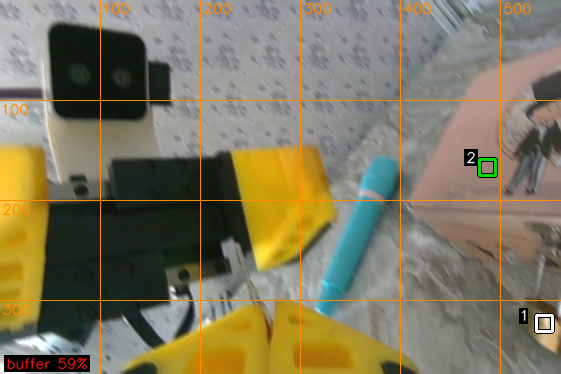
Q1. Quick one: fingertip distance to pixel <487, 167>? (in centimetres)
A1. 27.3 centimetres

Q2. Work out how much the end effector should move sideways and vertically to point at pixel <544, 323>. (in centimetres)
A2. right: 19.5 centimetres, then down: 12.2 centimetres

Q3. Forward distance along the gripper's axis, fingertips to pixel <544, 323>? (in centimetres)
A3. 11.6 centimetres

